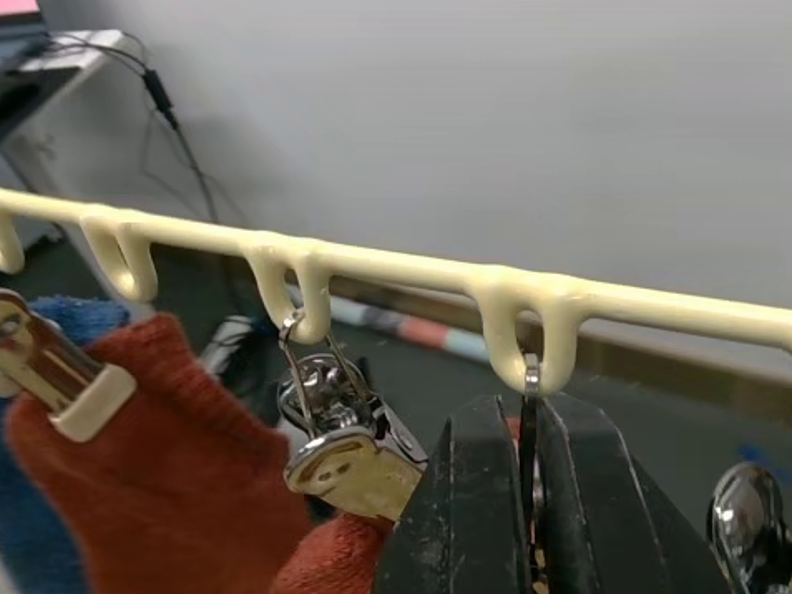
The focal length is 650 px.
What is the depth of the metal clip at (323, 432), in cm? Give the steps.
True size ≈ 1.9 cm
Opposite edges: (291, 460), (373, 392)
Size in pixels = sqrt((373 - 291)^2 + (460 - 392)^2) = 107 px
Distance from the camera = focal length * true size / size in pixels = 650 * 1.9 / 107 = 11.5 cm
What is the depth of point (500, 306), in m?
0.10
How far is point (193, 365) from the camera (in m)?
0.18
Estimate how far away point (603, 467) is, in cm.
7.7
